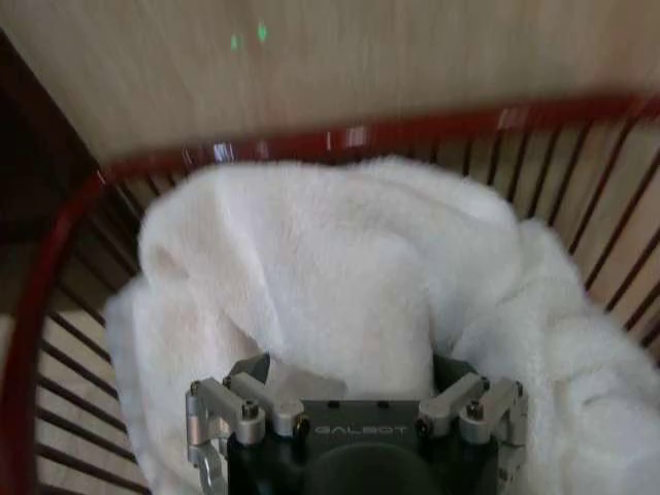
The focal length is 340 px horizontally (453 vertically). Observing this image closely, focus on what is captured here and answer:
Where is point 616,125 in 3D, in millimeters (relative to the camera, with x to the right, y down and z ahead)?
(181, -60, 211)

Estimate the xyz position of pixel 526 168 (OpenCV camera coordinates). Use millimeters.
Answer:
(139, -44, 237)

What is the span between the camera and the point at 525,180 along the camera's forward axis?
0.797 ft

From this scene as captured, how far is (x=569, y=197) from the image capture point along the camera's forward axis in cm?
24.5

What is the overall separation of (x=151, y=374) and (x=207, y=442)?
0.101 meters

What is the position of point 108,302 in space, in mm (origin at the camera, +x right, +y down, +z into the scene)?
(-170, 30, 250)

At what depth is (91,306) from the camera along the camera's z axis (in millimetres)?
245

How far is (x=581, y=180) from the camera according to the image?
23.6 centimetres

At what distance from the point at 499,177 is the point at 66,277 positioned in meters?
0.321

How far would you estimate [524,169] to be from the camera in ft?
0.781

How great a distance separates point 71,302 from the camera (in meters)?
0.240

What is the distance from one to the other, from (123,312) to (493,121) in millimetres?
272

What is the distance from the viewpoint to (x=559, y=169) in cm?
23.4

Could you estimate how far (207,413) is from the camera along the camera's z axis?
0.142 m

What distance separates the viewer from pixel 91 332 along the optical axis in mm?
238

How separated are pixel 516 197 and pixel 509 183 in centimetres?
1.2
